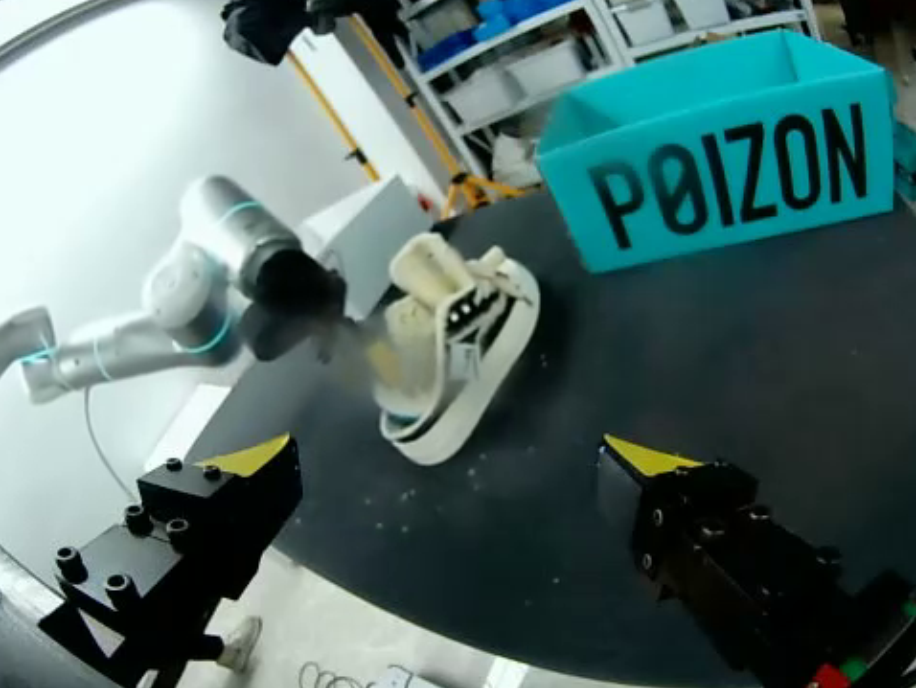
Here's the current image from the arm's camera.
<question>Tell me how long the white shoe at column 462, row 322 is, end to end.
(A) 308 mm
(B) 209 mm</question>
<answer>(B) 209 mm</answer>
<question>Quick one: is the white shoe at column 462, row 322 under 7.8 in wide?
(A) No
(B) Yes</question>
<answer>(B) Yes</answer>
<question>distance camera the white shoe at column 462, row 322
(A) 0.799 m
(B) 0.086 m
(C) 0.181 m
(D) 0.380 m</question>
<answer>(D) 0.380 m</answer>
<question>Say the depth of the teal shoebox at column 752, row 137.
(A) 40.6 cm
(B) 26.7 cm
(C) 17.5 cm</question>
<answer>(B) 26.7 cm</answer>
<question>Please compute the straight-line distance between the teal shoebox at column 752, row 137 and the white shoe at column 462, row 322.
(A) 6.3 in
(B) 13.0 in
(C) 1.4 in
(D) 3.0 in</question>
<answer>(B) 13.0 in</answer>
